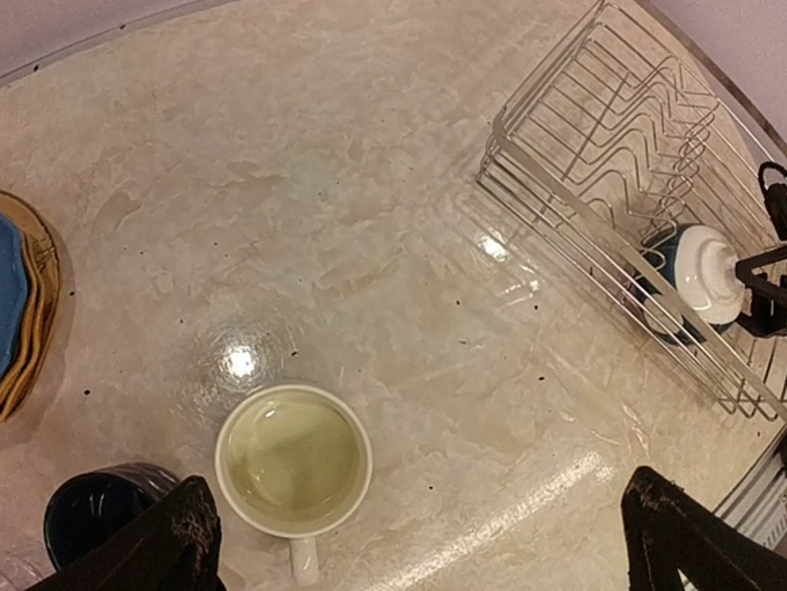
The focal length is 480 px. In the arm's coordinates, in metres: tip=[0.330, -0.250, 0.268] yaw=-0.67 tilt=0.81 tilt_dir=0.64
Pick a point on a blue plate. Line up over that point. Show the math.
Blue plate: pixel (3, 286)
Where the gripper would land: (325, 444)
Error right in the image ≈ -0.239 m
Error up in the image ≈ 0.087 m
Image right, in the arm's axes = (cos(yaw), sin(yaw)) = (cos(-0.67), sin(-0.67)) = (0.784, -0.621)
Image up, in the arm's axes = (-sin(yaw), cos(yaw)) = (0.621, 0.784)
Move = error right × image right + error up × image up = -0.239 × (0.784, -0.621) + 0.087 × (0.621, 0.784) = (-0.133, 0.217) m
New position = tip + move = (0.330, -0.250) + (-0.133, 0.217) = (0.197, -0.033) m
Length of the move = √((-0.133)² + 0.217²) = 0.255 m
Lined up to begin with (within 0.02 m)? 0.255 ≥ 0.02, so no
